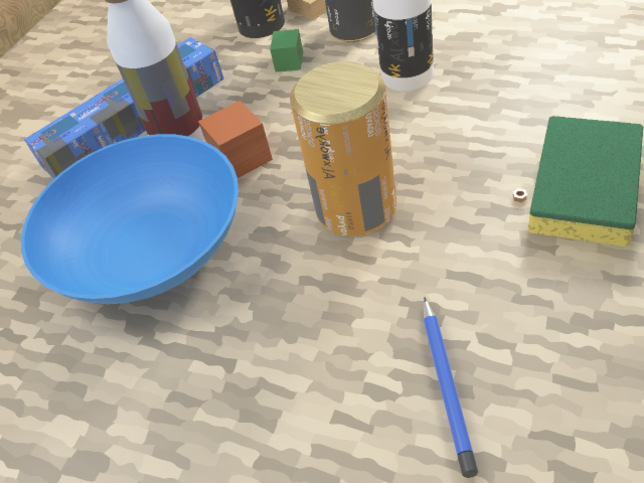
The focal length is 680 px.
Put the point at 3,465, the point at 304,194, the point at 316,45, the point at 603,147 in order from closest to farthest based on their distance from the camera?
the point at 3,465, the point at 603,147, the point at 304,194, the point at 316,45

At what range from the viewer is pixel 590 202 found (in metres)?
0.49

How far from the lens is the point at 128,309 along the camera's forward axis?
0.52m

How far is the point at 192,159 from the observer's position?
577 mm

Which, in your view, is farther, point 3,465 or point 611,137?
point 611,137

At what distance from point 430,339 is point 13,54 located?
0.62 meters

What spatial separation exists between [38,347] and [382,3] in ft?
1.30

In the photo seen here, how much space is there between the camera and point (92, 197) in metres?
0.58

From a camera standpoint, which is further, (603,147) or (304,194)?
(304,194)

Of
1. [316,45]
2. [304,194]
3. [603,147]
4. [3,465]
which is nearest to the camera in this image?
[3,465]

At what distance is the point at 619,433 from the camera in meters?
0.40

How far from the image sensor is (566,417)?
414mm

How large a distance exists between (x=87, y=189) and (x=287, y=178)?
0.17m

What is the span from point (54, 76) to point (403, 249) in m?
0.47

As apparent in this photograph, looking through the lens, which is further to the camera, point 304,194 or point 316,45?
point 316,45

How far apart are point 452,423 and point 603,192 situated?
0.21 meters

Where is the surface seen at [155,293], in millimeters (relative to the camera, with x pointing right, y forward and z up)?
(-119, 485, -37)

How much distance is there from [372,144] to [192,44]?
12.01 inches

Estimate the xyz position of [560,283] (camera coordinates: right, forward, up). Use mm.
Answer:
(168, 478, -29)

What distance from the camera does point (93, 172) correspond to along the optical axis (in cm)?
58.1

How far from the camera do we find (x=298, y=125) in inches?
18.40

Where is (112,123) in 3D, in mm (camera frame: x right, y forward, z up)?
(-196, 634, 110)

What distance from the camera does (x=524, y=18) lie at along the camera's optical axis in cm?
69.1
